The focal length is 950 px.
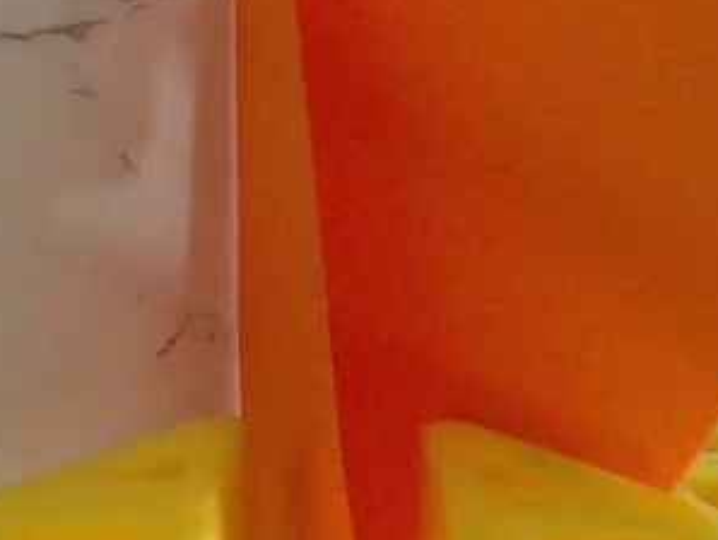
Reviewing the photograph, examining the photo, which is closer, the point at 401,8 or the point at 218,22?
the point at 401,8

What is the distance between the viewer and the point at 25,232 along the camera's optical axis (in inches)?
3.61

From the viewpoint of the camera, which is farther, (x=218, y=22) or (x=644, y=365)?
(x=218, y=22)

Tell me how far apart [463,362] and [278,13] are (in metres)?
0.038

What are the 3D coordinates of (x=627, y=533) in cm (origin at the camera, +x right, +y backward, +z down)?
(2.0, -7.2, 1.9)

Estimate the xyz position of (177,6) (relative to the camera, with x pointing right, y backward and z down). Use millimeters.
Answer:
(-20, -102, -29)

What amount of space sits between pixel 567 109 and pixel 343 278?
0.030 m

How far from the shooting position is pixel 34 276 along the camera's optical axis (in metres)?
0.094

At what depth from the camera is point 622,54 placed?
76mm

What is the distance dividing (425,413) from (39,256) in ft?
0.137

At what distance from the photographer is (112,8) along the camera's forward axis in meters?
0.095

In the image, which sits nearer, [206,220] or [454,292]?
[454,292]

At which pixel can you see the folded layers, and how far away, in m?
[572, 83], 0.079 m

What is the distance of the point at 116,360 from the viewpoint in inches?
4.16

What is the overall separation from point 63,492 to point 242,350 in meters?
0.043

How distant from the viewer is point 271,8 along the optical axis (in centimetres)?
9.2

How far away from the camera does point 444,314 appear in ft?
0.302

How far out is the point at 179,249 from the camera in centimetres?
11.0
